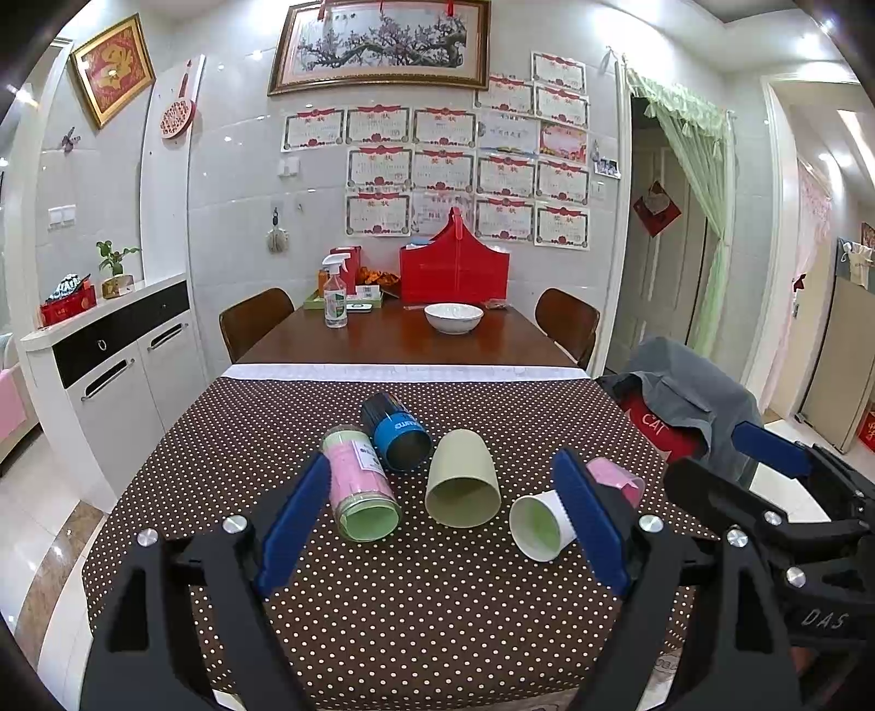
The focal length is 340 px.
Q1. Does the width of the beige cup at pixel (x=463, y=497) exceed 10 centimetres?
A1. No.

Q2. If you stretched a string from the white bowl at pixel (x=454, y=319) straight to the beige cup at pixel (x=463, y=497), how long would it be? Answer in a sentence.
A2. The beige cup at pixel (x=463, y=497) lies at a distance from the white bowl at pixel (x=454, y=319) of about 58 centimetres.

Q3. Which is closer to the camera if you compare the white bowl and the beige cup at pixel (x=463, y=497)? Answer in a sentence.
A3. The white bowl and the beige cup at pixel (x=463, y=497) differ in depth, and the closer of them is the beige cup.

